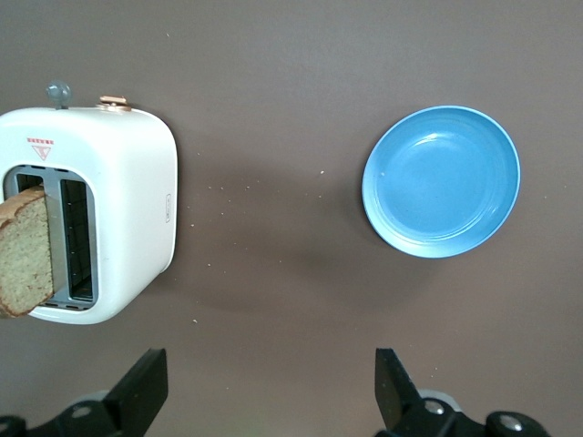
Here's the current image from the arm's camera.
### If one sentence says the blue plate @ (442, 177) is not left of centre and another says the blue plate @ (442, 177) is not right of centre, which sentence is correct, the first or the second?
the first

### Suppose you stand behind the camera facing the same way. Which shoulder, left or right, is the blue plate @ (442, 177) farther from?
left

